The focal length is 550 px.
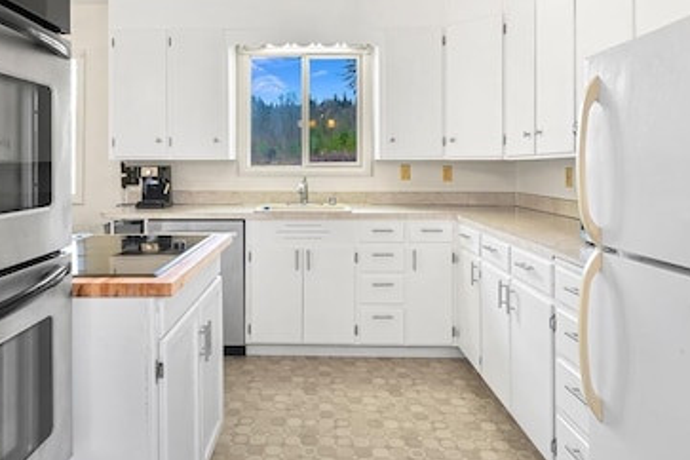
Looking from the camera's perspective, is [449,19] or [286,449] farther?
[449,19]

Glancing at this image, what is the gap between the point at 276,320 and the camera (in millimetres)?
3576

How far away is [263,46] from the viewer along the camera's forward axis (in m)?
3.75

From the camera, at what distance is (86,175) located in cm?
419

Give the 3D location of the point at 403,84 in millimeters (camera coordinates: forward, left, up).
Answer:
(3768, -402, 1016)

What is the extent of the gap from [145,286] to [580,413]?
4.99 ft

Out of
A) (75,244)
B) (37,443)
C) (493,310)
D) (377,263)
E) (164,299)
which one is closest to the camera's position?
(37,443)

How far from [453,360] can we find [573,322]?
1.71m

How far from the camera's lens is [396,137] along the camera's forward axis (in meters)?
3.84

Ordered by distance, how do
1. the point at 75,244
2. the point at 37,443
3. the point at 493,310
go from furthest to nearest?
1. the point at 493,310
2. the point at 75,244
3. the point at 37,443

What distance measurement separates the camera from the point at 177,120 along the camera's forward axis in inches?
147

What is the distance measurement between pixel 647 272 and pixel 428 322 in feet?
8.20

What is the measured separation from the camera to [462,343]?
3.49 metres

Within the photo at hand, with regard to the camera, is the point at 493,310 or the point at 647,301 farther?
the point at 493,310

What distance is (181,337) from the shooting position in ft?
5.30

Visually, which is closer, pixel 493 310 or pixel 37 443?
pixel 37 443

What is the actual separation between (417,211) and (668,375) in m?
2.57

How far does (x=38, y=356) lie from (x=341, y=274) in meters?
2.54

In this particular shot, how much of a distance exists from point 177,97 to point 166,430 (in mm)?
2782

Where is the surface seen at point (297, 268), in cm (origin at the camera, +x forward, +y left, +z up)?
(355, 31, -24)

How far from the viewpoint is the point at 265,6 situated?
367cm

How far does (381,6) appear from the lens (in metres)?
3.69

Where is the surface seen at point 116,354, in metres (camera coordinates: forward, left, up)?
(1.30, 0.54, -0.29)
